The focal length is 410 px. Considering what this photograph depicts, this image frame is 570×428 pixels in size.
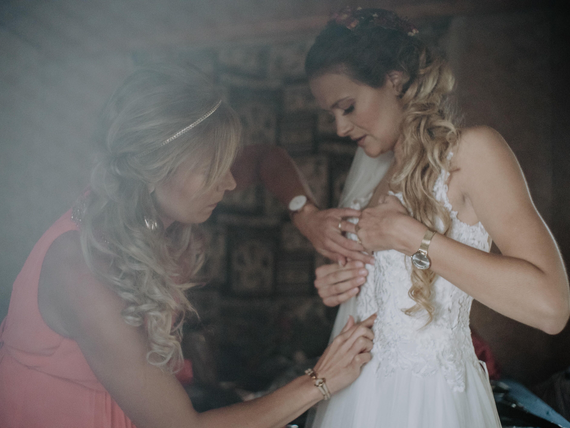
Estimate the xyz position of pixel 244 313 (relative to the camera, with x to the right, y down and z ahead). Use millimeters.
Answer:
(-300, 746, 3062)

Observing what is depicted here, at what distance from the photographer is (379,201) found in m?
1.19

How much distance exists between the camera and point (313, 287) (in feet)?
10.7

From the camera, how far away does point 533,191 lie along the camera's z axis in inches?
79.7

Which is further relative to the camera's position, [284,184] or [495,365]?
[495,365]

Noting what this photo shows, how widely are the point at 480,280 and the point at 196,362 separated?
206cm

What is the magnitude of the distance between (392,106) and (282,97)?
2.11 metres

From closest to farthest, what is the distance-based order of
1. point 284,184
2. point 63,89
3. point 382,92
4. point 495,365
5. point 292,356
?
point 63,89 → point 382,92 → point 284,184 → point 495,365 → point 292,356

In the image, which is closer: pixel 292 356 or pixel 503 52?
pixel 503 52

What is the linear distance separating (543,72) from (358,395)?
198 centimetres

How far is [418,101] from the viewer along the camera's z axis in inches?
46.6

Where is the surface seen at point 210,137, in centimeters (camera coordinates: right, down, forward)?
(-19, -19, 104)

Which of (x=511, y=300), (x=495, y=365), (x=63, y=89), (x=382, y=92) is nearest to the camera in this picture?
(x=511, y=300)

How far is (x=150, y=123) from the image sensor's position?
928mm

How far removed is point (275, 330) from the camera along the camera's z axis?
9.88ft

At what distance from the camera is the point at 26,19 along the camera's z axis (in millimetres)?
951

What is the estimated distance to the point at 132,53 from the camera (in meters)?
1.24

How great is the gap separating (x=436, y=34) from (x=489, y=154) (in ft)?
7.11

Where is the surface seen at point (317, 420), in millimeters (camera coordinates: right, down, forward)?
(100, 624, 1238)

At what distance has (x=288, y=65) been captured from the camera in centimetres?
320

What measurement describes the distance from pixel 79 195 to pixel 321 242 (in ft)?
2.49

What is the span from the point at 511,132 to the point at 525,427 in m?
1.38

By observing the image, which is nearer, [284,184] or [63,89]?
[63,89]
